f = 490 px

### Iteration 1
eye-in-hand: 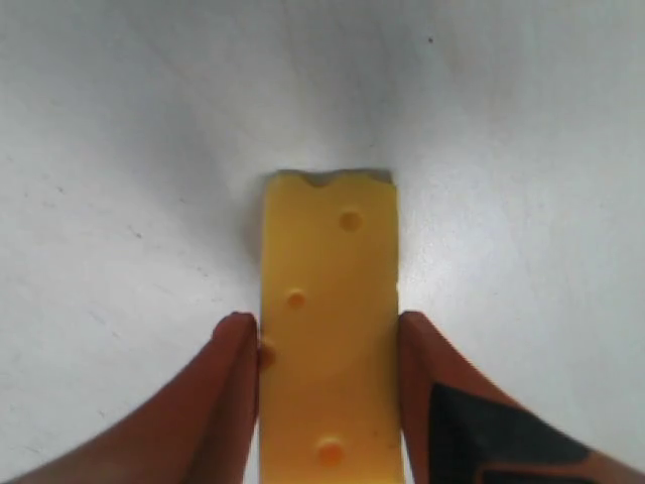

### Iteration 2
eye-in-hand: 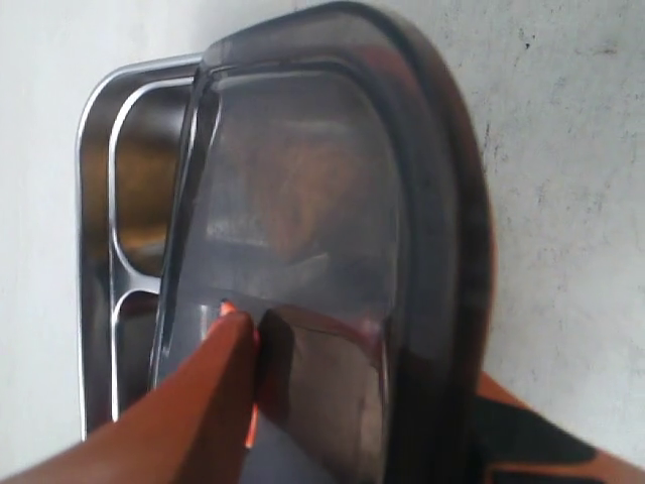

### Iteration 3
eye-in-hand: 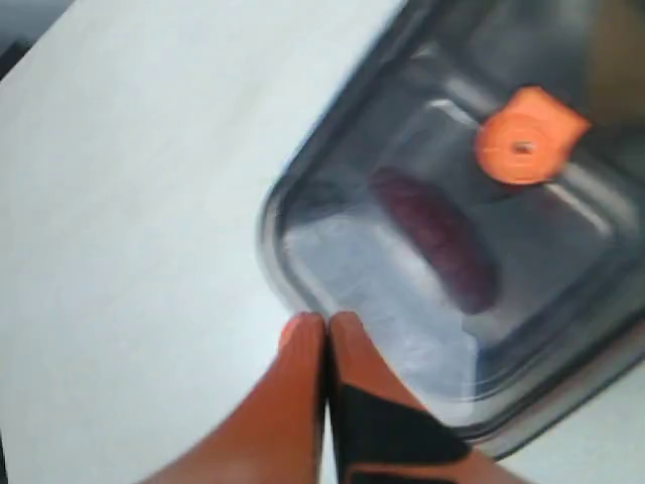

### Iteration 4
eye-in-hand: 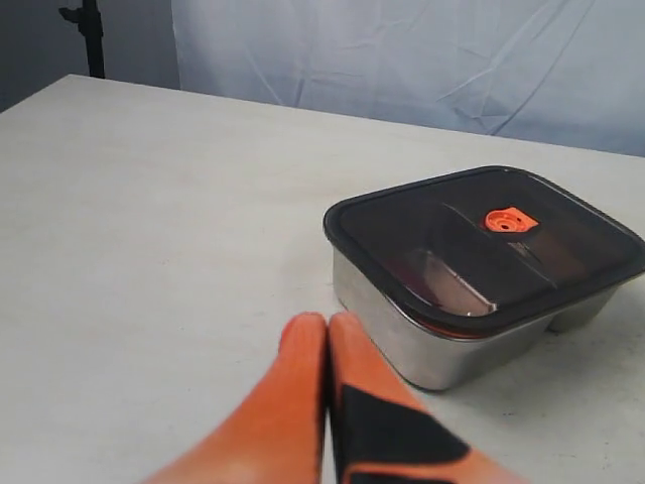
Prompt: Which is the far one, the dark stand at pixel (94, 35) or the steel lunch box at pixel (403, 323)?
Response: The dark stand

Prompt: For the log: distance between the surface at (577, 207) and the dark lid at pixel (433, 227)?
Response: 12.8 cm

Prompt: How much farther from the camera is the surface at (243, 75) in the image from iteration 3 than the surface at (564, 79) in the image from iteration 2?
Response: 20.6 cm

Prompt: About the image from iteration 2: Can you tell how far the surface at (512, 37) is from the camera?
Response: 16.8 cm

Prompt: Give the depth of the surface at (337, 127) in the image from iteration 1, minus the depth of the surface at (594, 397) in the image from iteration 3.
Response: -12.5 cm

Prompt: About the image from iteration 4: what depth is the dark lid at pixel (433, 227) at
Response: 34.9 cm

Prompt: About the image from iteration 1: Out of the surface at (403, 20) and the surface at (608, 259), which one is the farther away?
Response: The surface at (608, 259)

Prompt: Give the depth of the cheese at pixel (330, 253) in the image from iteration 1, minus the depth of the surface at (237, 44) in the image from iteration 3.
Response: -25.8 cm

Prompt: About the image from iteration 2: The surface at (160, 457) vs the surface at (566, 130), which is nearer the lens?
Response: The surface at (160, 457)

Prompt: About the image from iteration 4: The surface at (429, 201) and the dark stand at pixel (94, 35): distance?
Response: 57.6 cm

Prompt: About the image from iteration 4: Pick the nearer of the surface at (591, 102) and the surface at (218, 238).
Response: The surface at (218, 238)

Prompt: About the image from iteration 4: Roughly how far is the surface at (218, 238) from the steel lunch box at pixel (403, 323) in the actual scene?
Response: 19.9 cm

